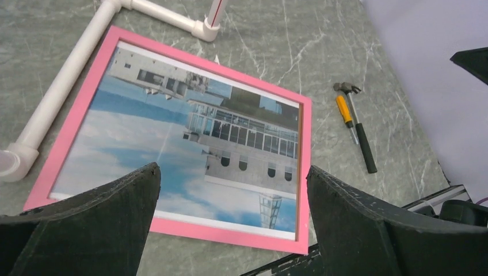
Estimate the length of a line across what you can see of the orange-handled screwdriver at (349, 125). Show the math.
Real size ≈ 13.0 cm
Edge pixels: (338, 95), (356, 144)
Apparent size = √((356 - 338)² + (144 - 95)²) = 52 px
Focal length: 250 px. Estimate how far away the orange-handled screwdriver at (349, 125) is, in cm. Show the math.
Distance = focal length · real size / apparent size = 250 · 13.0 / 52 = 62.5 cm
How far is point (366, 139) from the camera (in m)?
0.615
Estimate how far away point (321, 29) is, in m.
0.725
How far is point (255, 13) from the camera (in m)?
0.639
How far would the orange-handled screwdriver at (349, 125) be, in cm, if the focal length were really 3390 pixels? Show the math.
Distance = focal length · real size / apparent size = 3390 · 13.0 / 52 = 847.5 cm
